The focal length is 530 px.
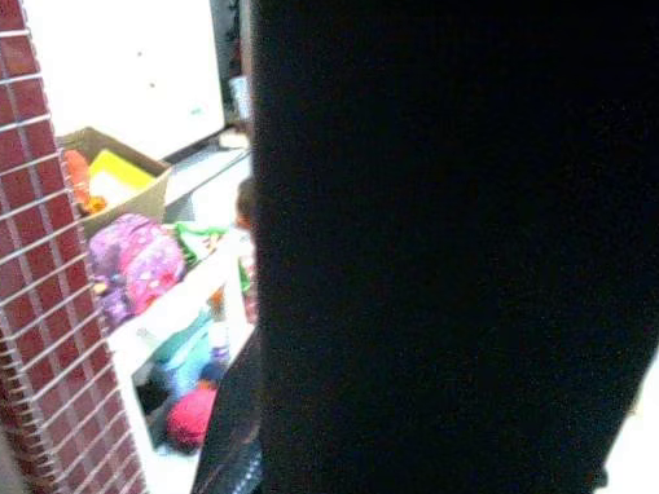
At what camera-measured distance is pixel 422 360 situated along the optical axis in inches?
2.39

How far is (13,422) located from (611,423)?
792 mm

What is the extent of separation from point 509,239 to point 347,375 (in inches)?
0.94

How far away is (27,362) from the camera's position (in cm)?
65.6

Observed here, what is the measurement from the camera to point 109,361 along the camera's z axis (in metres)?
0.806

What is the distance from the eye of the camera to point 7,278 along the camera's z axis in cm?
61.3

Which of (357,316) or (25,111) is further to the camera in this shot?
(25,111)

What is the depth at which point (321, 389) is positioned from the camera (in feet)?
0.207

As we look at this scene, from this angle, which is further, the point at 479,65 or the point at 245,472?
the point at 245,472

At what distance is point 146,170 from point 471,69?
3.964 ft

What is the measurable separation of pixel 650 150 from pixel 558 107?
1.0 cm

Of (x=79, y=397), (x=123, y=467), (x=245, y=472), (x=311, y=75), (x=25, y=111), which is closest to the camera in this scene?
(x=311, y=75)

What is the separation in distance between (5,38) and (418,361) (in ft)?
2.237

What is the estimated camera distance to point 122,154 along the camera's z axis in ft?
3.867

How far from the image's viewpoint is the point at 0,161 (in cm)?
58.5

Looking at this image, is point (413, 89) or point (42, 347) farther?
point (42, 347)

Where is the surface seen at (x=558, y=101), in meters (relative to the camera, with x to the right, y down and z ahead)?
(0.022, -0.014, 0.051)

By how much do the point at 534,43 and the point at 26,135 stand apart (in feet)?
2.276

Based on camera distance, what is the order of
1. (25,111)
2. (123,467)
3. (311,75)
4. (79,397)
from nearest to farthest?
(311,75), (25,111), (79,397), (123,467)

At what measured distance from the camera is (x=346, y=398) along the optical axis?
0.063m

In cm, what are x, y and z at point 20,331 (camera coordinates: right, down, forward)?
(-38.7, 10.6, 64.0)

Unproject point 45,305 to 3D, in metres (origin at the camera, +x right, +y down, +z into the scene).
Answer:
(-0.372, 0.077, 0.672)

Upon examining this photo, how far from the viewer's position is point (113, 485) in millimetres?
849
